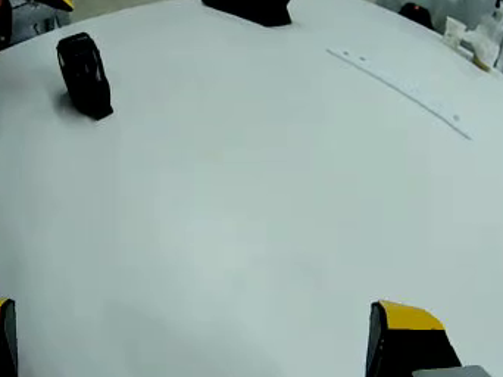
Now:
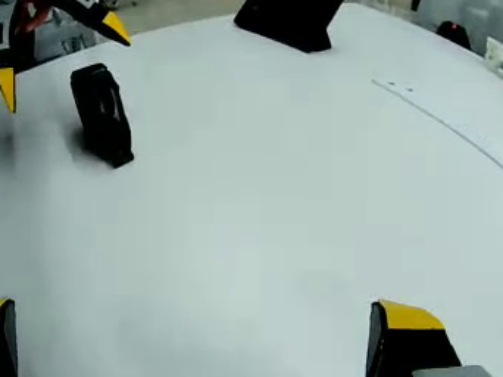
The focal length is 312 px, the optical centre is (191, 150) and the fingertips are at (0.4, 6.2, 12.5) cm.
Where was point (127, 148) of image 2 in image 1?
[107, 103]
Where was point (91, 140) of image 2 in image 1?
[75, 98]
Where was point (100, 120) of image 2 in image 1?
[83, 80]
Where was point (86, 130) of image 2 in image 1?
[70, 91]
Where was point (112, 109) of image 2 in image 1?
[95, 70]
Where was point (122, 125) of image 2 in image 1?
[103, 85]
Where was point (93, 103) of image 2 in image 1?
[77, 65]
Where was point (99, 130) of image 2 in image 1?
[82, 90]
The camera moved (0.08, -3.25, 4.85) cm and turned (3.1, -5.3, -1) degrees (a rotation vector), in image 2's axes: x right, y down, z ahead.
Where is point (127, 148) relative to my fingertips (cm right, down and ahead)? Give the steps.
In image 1: (107, 103)
Lens distortion: small
Corrected for the turn = (107, 103) rotated by (-3.1, 5.3, 1) degrees = (138, 120)
Shift in y = 120 - 148 = -28 px
Pixels from centre = 120 - 150 = -30 px
Depth = (focal length * move down - pixels from centre * move ahead) / shift = (312 * (-3.25) - (-30) * 4.85) / (-28) = (-1014 - (-145.5)) / (-28) = -868.5 / (-28) = 31.0 cm
Right of the camera ≈ -6.5 cm
Down from the camera ≈ -0.2 cm
From the fingertips = (right, down, depth) - fingertips = (-6.5, -0.2, 31.0) - (0.4, 6.2, 12.5) = (-6.9, -6.4, 18.5) cm
Between the fingers? no
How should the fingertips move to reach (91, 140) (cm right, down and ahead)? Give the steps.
In image 1: (75, 98)
Lens distortion: too large to triangulate
Estimated depth ≈ 32.0 cm
Right of the camera ≈ -10.6 cm
Down from the camera ≈ -1.0 cm
From the fingertips = (right, down, depth) - fingertips = (-10.6, -1.0, 32.0) - (0.4, 6.2, 12.5) = (-11.0, -7.2, 19.5) cm
Between the fingers? no
